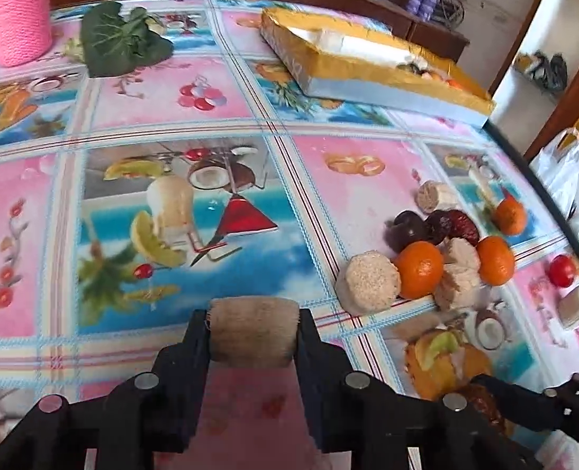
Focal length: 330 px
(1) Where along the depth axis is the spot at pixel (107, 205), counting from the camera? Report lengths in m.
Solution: It's roughly 0.161 metres from the lens.
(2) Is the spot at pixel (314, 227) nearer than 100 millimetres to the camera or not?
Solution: No.
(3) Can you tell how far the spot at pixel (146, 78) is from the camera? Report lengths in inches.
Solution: That's 9.8 inches.
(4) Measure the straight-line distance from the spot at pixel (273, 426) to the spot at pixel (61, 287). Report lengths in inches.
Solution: Around 4.6 inches, point to point.
